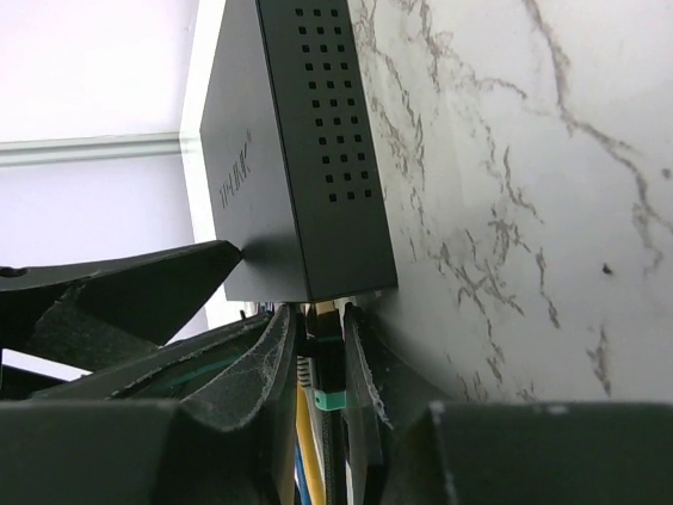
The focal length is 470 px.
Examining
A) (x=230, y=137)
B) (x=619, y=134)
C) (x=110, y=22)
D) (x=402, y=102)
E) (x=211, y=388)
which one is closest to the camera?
(x=619, y=134)

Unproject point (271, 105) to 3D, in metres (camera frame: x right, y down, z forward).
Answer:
(-0.017, -0.038, 0.121)

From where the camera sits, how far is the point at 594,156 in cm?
6.5

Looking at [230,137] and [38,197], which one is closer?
[230,137]

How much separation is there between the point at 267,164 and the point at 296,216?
2.4cm

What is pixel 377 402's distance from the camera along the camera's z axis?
74 mm

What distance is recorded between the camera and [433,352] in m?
0.112

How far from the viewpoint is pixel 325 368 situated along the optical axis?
5.56 inches

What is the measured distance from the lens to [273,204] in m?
0.135

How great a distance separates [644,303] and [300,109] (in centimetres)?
9.0

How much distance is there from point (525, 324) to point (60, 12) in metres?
0.437

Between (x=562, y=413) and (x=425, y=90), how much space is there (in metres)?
0.080

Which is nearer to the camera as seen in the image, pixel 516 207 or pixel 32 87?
pixel 516 207

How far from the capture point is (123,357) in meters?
0.191

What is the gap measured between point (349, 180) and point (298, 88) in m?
0.027

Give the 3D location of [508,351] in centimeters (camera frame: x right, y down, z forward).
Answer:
(3.2, 1.8, 8.7)

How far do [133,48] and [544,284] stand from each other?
485 millimetres

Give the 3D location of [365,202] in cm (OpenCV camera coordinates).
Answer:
(0.8, -1.3, 12.4)

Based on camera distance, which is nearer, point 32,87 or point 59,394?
point 59,394

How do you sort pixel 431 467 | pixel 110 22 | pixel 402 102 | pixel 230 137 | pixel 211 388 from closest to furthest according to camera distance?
pixel 431 467 < pixel 211 388 < pixel 402 102 < pixel 230 137 < pixel 110 22

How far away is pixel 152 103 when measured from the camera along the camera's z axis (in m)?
0.606

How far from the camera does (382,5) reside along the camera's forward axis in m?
0.111

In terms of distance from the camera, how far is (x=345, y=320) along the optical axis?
128 millimetres
